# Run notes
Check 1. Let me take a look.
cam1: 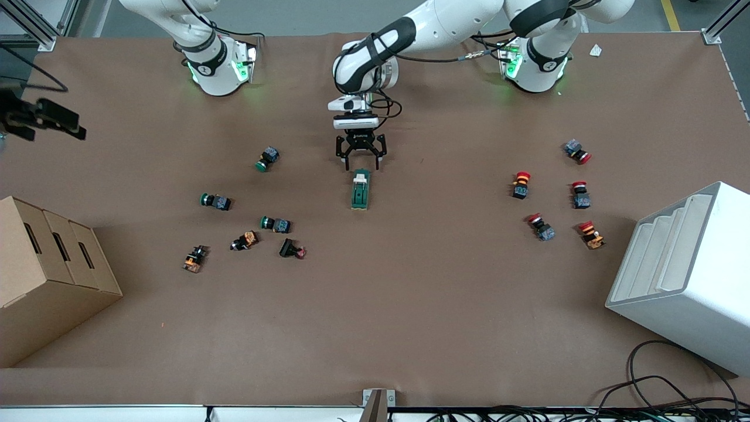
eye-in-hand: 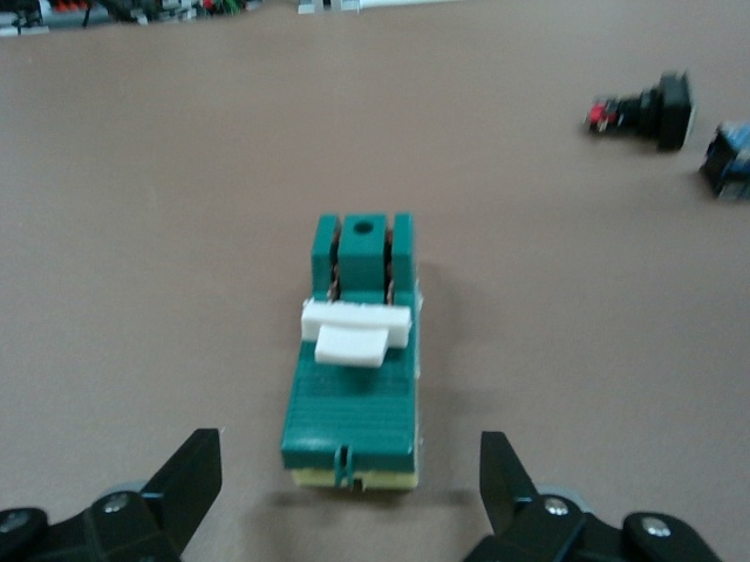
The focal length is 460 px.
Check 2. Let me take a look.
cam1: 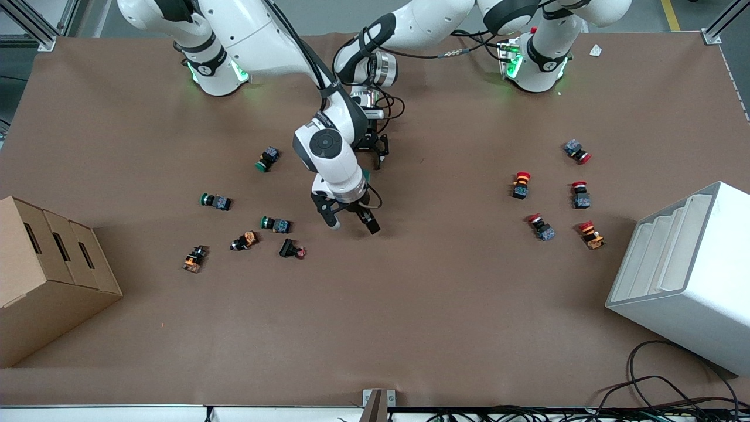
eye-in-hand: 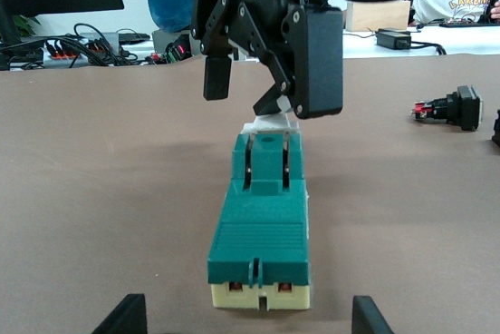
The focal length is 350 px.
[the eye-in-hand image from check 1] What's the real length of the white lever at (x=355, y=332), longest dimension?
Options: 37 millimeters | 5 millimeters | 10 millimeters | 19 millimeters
37 millimeters
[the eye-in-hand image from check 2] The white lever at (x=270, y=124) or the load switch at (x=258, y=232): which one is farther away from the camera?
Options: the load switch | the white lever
the white lever
